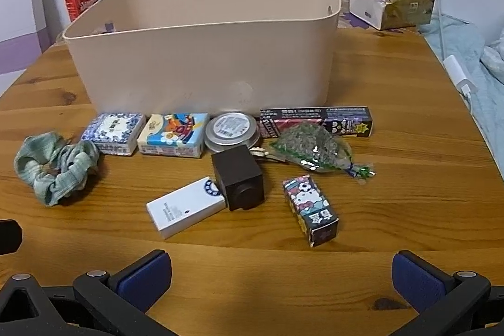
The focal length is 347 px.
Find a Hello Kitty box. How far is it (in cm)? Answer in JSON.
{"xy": [311, 211], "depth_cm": 25.4}
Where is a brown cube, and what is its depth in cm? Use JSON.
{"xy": [239, 183], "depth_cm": 26.7}
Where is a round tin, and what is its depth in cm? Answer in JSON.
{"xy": [232, 131], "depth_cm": 32.4}
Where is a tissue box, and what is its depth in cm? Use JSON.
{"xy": [390, 5], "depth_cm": 50.9}
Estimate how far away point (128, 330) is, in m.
0.062
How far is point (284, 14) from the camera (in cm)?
45.0
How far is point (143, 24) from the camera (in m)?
0.458
